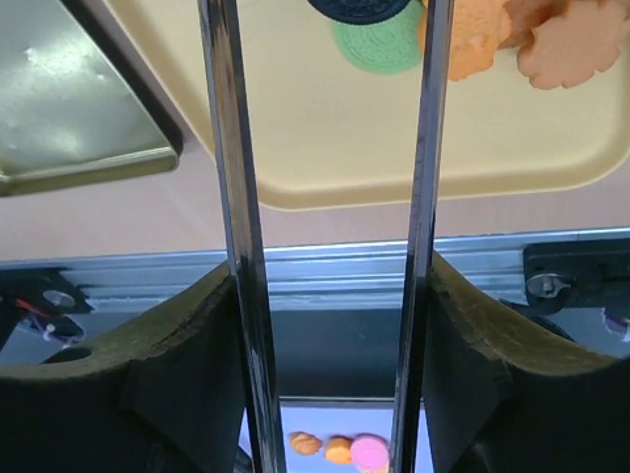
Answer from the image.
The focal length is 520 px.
If something struck the orange cookie @ x=575, y=46 on its right as seen in the photo, would the orange cookie @ x=575, y=46 move toward the edge or the middle of the frame? The middle.
If horizontal pixel positions are counted from the image's left edge, is the orange cookie @ x=575, y=46's value larger or smaller than the gripper's? Larger.
